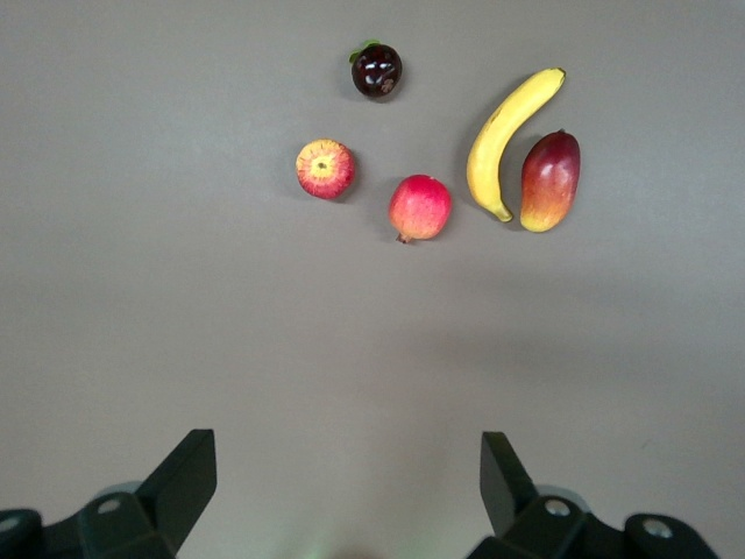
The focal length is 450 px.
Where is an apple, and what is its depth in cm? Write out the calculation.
Pixel: (324, 163)
Edge pixels: (325, 139), (325, 198)
Size in pixels = 198 - 139 = 59 px
Physical size ≈ 6.9 cm
Depth = focal length · physical size / size in pixels = 450 · 6.9 / 59 = 52.6 cm
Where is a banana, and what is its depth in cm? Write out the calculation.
Pixel: (541, 86)
Edge pixels: (483, 206), (531, 75)
Size in pixels = √((531 - 483)² + (206 - 75)²) = 140 px
Physical size ≈ 16.4 cm
Depth = focal length · physical size / size in pixels = 450 · 16.4 / 140 = 52.7 cm
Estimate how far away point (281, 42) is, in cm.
57.4
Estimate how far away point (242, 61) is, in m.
0.58
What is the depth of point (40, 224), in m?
0.63
